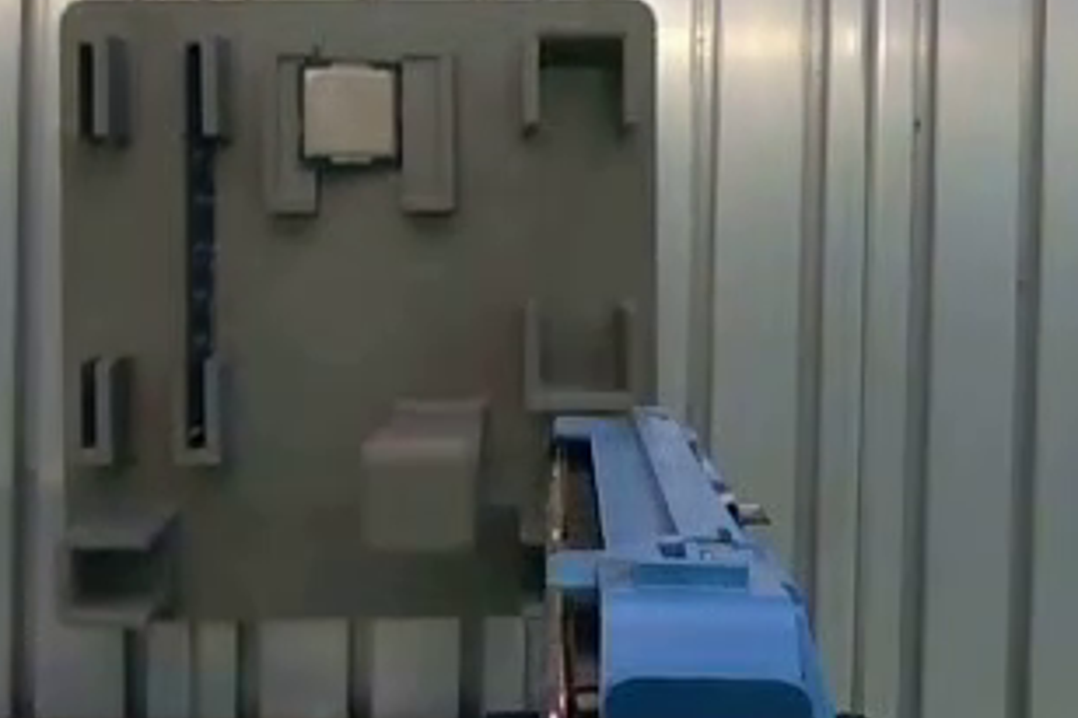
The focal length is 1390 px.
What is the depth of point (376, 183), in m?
0.48
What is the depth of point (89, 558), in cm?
46.0
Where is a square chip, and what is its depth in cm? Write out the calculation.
Position in the image: (344, 110)
Edges: (348, 64), (348, 162)
Apparent size = 162 - 64 = 98 px
Real size ≈ 3.4 cm
Distance from the camera = focal length × real size / apparent size = 1390 × 3.4 / 98 = 48.2 cm
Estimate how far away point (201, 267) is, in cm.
48.0
